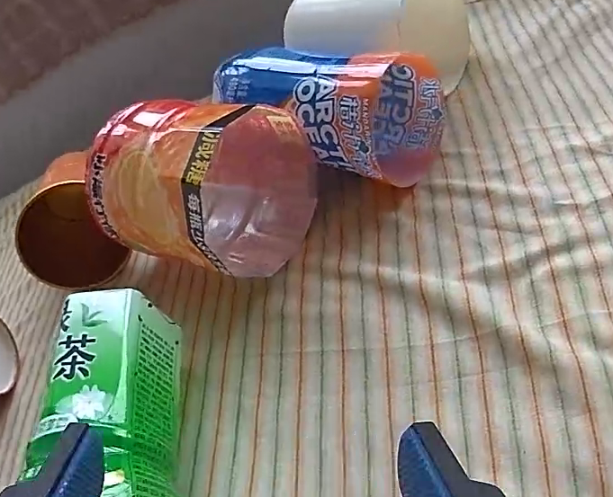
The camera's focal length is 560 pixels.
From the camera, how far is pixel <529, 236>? That's 0.23 metres.
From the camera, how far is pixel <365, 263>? That's 0.26 metres.
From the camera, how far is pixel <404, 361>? That's 0.21 metres.
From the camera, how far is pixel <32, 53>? That's 0.50 metres.
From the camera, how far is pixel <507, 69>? That's 0.30 metres.
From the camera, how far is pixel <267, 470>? That's 0.21 metres.
